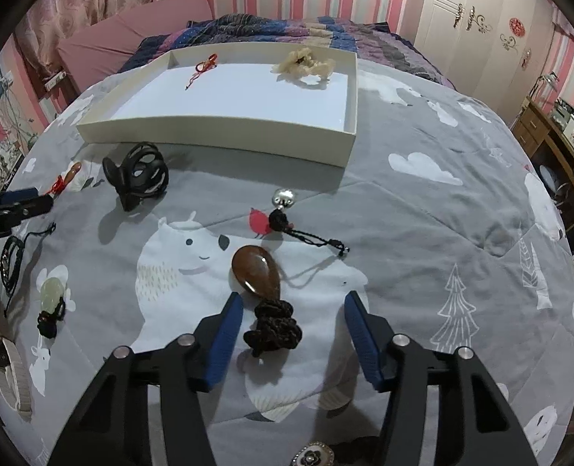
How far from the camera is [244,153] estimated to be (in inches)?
7.16

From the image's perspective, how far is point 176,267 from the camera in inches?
5.25

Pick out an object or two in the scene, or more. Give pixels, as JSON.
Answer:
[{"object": "flower brooch", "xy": [312, 458]}, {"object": "black cord bracelet", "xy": [9, 263]}, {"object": "dark braided cord", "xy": [274, 328]}, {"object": "pale green stone pendant", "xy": [51, 293]}, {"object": "wooden desk", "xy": [548, 154]}]

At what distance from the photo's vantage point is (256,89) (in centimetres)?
24.1

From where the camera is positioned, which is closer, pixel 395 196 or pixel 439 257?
pixel 439 257

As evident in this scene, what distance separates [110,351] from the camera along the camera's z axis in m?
0.102

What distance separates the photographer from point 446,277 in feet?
0.433

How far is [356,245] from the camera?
0.470ft

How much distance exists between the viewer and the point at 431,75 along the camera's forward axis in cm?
70.7

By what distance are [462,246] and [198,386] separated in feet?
0.627

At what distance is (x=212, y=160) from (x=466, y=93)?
8.987 ft

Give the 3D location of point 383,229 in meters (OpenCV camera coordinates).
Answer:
(0.066, -0.002, 0.150)

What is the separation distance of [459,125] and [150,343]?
0.403 meters

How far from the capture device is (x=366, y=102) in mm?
234

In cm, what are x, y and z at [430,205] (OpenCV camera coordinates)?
(11.7, -2.3, 16.2)

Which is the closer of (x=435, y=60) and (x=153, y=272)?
(x=153, y=272)

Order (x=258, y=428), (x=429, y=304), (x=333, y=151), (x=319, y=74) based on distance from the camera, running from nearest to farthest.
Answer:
(x=258, y=428)
(x=429, y=304)
(x=333, y=151)
(x=319, y=74)

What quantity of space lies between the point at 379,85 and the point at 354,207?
23.4cm
